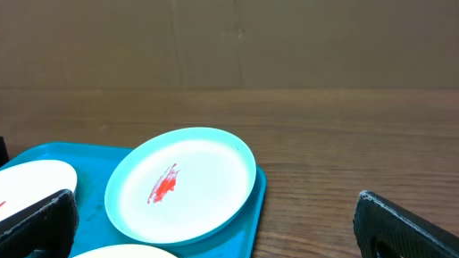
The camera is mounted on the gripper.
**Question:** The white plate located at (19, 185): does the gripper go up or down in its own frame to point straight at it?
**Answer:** Down

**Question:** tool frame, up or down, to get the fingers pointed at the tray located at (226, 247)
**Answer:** Down

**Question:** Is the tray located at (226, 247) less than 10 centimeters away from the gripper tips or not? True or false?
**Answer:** False

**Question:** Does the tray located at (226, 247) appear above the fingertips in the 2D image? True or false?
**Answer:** False

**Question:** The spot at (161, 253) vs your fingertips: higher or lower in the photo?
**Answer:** Lower

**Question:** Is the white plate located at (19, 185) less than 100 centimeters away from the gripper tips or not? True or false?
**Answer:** True

